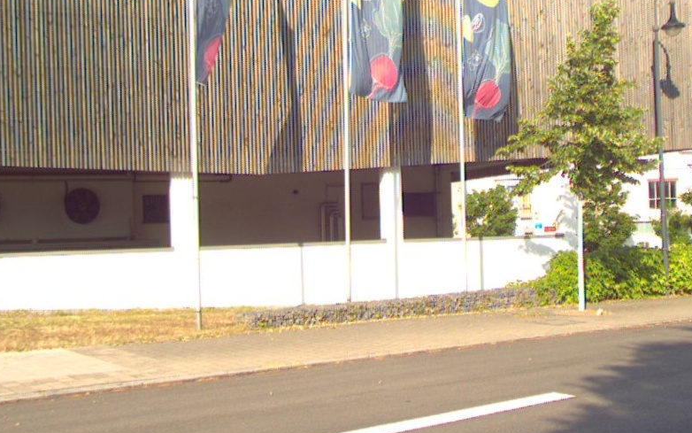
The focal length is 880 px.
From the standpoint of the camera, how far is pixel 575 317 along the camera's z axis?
48.1 feet

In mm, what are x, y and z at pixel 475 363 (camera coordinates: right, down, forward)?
(1479, 1615, 9995)

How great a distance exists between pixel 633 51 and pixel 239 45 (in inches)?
384

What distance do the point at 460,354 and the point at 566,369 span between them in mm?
1606

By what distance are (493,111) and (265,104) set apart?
4812 mm

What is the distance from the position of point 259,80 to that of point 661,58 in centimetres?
1018

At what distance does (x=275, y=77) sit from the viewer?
17.8 metres

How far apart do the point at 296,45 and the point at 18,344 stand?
29.3 ft

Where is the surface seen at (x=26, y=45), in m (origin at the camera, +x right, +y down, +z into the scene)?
(-5.84, -3.01, 16.11)

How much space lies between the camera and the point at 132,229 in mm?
22215

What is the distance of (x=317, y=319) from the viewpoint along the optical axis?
13.9 meters

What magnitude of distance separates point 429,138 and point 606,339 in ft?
25.9

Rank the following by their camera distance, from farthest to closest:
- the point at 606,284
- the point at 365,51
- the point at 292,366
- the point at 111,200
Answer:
the point at 111,200, the point at 606,284, the point at 365,51, the point at 292,366

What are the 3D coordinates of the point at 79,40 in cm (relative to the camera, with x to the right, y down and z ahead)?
(-499, -316, 1647)

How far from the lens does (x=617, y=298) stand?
1847 centimetres

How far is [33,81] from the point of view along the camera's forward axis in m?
16.1

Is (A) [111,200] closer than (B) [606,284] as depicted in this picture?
No

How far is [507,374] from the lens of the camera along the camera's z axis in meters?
9.18

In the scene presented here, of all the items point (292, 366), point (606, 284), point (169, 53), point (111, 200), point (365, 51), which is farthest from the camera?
point (111, 200)

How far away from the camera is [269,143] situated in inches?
697

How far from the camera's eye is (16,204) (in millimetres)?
21179

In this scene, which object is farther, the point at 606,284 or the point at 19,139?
the point at 606,284

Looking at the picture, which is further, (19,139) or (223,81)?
(223,81)
